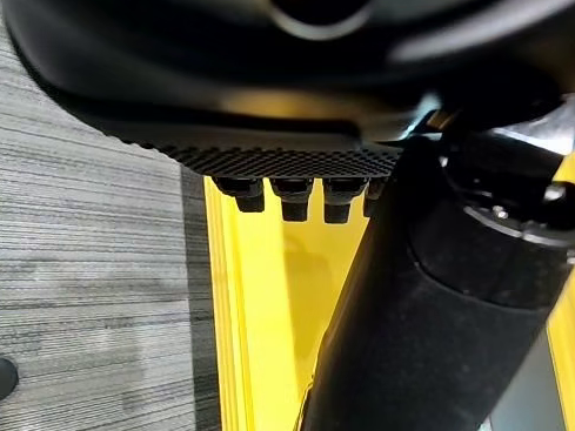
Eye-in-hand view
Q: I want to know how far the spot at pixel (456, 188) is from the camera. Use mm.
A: ~58mm
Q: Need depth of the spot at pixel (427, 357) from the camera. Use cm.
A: ~6cm
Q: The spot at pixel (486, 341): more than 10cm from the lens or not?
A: no
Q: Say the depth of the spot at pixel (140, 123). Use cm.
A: ~7cm
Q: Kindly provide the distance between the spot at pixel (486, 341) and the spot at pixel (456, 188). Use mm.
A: ~29mm
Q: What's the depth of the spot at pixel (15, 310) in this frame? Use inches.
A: ~19in
